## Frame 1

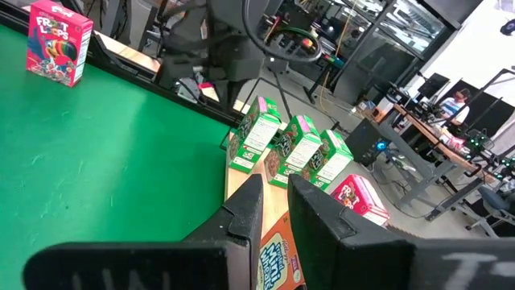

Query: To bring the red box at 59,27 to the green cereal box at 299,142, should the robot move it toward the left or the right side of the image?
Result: right
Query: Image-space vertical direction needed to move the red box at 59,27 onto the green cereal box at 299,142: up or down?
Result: down
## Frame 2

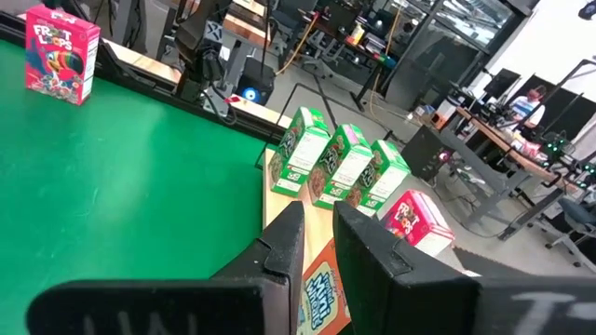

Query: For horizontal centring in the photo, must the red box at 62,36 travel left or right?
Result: right
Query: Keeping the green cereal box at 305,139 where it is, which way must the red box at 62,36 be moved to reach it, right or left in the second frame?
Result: right
